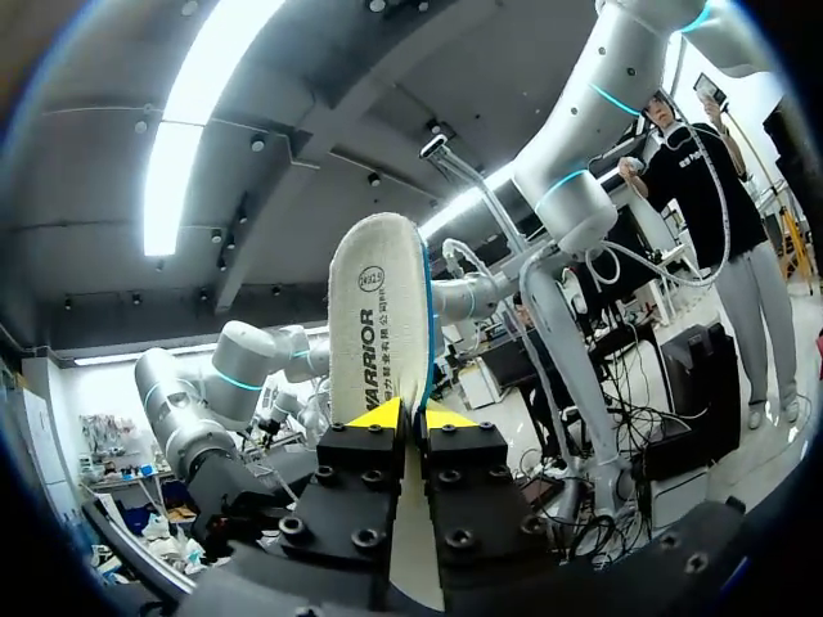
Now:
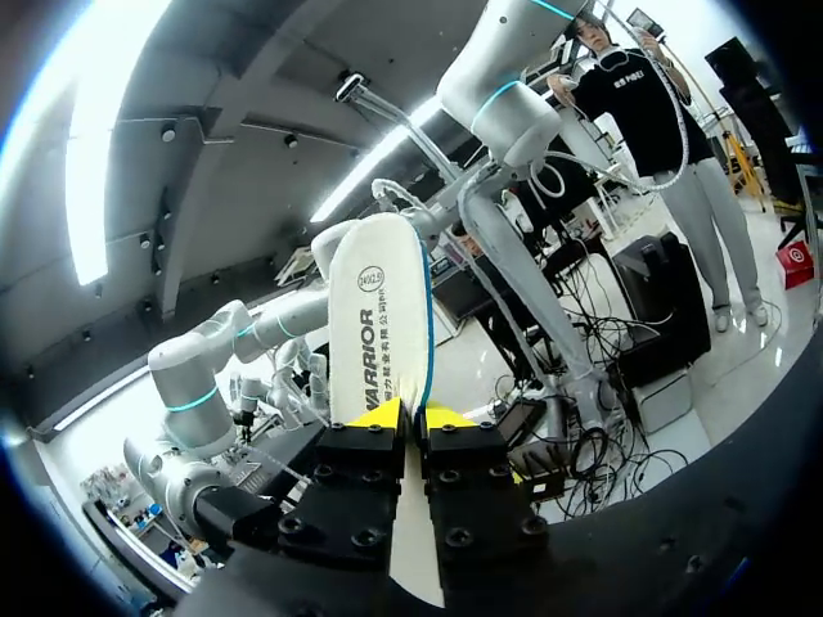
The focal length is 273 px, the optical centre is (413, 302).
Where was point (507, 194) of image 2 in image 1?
[567, 273]
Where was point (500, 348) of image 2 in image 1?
[536, 423]
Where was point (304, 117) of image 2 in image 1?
[389, 158]
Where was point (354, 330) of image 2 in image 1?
moved
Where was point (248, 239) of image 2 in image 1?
[317, 263]
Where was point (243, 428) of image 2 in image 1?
[266, 434]
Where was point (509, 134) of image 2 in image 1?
[568, 221]
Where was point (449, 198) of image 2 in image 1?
[512, 269]
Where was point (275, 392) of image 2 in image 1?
[307, 412]
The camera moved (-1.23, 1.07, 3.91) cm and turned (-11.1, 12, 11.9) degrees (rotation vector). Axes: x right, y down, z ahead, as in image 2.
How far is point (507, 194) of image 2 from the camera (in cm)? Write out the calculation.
In image 1: (567, 273)
Lens distortion: too large to triangulate
Depth by eye ≈ 81.9 cm
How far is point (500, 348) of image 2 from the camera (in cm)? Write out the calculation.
In image 1: (536, 423)
Lens distortion: too large to triangulate
Depth by eye ≈ 138.4 cm
